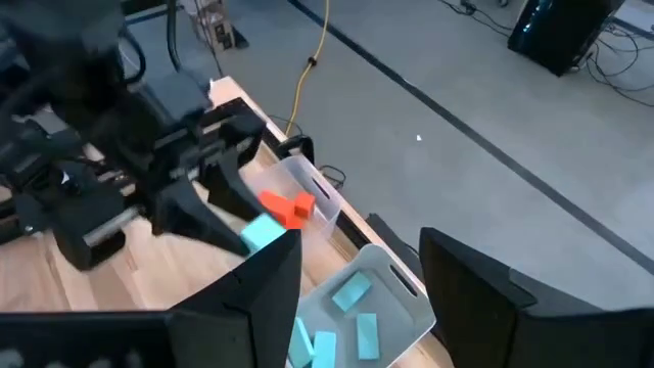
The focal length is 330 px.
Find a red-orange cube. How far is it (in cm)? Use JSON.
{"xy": [305, 199], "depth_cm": 58.6}
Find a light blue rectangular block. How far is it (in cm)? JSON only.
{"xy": [325, 337], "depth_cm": 45.3}
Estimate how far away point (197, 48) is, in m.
2.425
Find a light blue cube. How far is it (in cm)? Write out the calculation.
Position in the image: (264, 229)
Endpoints: (245, 243), (276, 221)
Span in the image = sqrt((276 - 245)^2 + (243 - 221)^2) = 38 px
Physical span ≈ 3.3 cm
Distance = focal length * physical span / span in the image = 330 * 3.3 / 38 = 28.7 cm
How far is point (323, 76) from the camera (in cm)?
233.1
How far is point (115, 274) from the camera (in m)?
0.524
